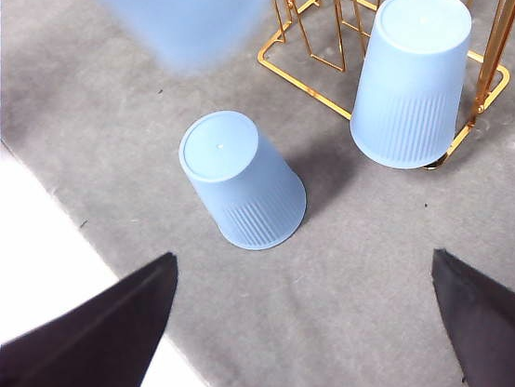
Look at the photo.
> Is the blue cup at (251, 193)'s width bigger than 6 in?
no
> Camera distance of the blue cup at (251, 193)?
0.291 m
